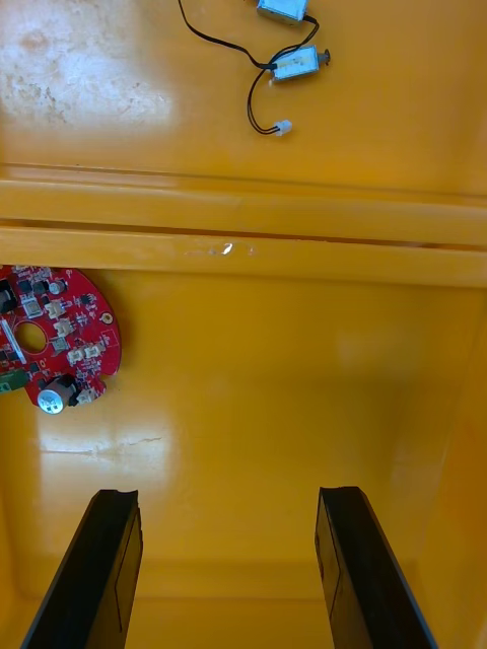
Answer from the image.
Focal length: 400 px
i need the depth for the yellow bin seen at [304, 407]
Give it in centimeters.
25.2 centimeters
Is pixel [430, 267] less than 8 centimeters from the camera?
no
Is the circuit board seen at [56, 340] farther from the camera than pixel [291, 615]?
no
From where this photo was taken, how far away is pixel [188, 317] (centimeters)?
23.2 centimeters
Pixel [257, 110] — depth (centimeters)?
19.8 centimeters
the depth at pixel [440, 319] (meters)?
0.236 meters
